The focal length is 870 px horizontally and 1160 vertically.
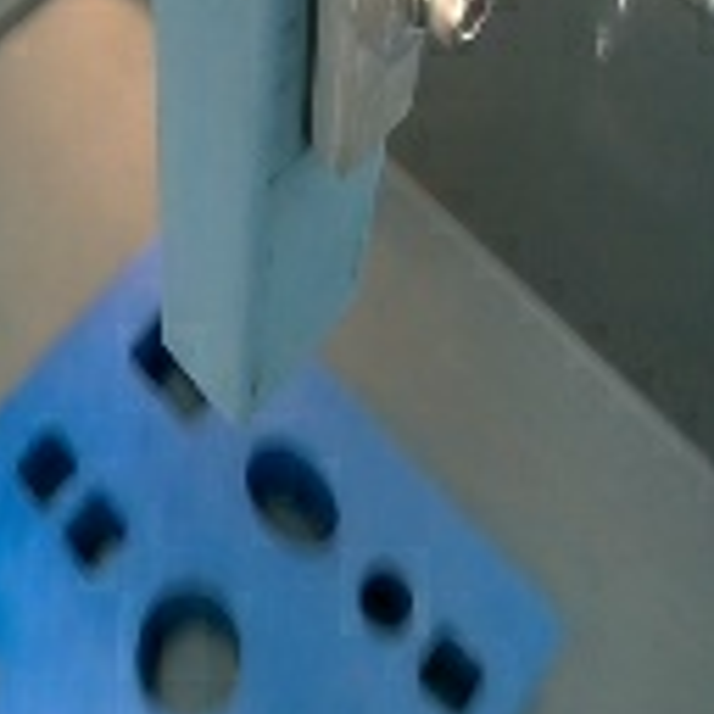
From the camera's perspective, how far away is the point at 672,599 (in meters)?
0.440

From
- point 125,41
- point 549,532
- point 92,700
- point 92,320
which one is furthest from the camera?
point 125,41

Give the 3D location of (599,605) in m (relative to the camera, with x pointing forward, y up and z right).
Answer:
(0.434, -0.085, 0.111)

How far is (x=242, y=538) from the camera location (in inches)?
14.70

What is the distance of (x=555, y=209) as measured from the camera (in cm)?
45.7

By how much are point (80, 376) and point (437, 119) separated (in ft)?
0.724

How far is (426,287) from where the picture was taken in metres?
0.488

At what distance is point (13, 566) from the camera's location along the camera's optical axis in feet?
1.171

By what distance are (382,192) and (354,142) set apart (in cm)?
37.7

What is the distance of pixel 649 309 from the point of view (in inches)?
17.64

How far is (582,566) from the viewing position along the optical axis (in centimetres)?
44.1

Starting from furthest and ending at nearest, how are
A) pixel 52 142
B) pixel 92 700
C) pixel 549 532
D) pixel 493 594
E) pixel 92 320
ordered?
1. pixel 52 142
2. pixel 549 532
3. pixel 92 320
4. pixel 493 594
5. pixel 92 700

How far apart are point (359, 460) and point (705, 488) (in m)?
0.184

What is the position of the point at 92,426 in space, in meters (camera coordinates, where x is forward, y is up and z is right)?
(0.383, -0.024, -0.119)

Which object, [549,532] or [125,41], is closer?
[549,532]

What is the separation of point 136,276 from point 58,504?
0.092 metres

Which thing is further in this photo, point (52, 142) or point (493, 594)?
point (52, 142)

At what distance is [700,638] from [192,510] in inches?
9.38

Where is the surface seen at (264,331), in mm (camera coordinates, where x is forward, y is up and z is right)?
(169, 4, -18)

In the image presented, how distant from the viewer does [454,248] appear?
499mm

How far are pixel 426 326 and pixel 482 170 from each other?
0.070 m

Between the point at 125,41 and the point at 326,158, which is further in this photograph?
the point at 125,41

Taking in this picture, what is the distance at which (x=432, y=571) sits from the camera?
0.378m
